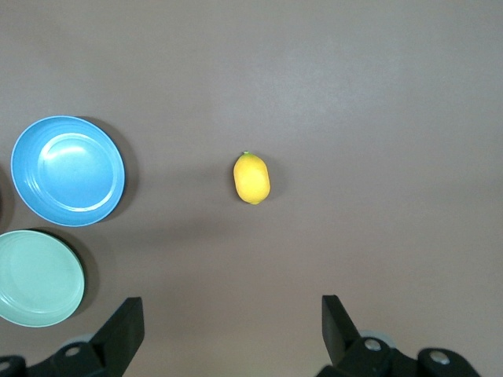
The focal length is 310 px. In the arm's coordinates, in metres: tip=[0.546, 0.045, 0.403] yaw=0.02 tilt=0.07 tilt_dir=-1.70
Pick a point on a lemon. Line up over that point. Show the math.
Lemon: at (252, 182)
Where the gripper would land: (247, 186)
Error right in the picture: about 0.009 m
Error up in the picture: about 0.007 m
Picture right, in the arm's axes = (cos(yaw), sin(yaw)) = (cos(0.02), sin(0.02)) = (1.000, 0.020)
Picture up, in the arm's axes = (-sin(yaw), cos(yaw)) = (-0.020, 1.000)
Move = error right * picture right + error up * picture up = 0.009 * (1.000, 0.020) + 0.007 * (-0.020, 1.000) = (0.009, 0.007) m
New position = tip + move = (0.546, 0.045) + (0.009, 0.007) = (0.555, 0.052) m
Distance to move = sqrt(0.009^2 + 0.007^2) = 0.011 m
Lined up already (within 0.02 m)? 0.011 < 0.02, so yes
